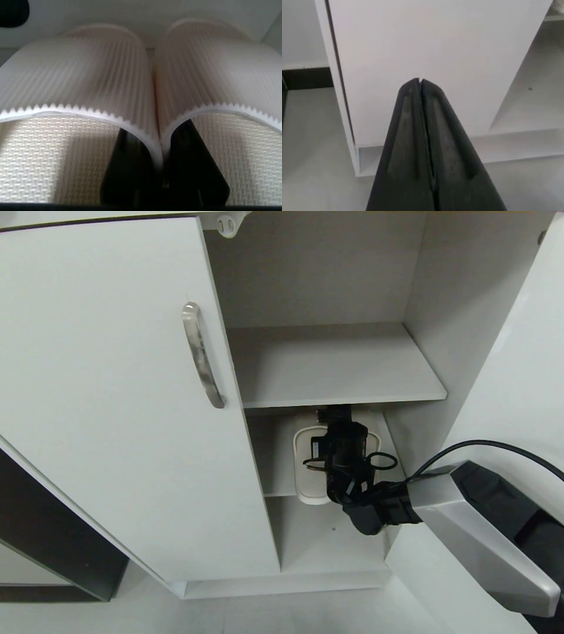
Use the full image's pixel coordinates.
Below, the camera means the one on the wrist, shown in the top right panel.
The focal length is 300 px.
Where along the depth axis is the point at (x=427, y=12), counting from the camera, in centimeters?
31.4 centimeters
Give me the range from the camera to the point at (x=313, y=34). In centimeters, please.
61.8 centimeters
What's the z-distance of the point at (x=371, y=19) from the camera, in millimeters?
307 millimeters
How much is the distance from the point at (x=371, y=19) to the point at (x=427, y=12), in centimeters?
6.0 centimeters
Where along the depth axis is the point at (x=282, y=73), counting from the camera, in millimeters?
683 millimeters
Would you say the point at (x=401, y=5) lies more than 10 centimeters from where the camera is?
yes
